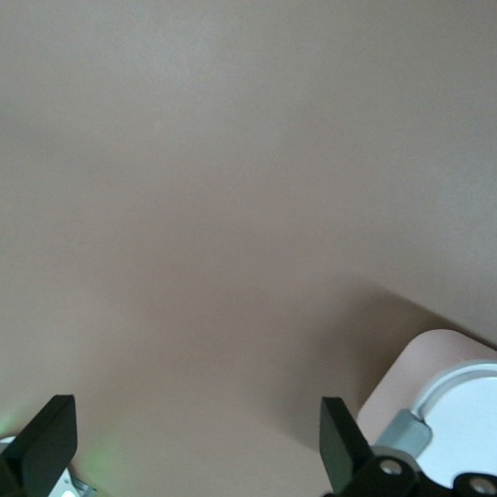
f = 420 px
In this image, how far are the gripper's fingertips from the box seen at [463, 428], in cm? Digits only.
33.8
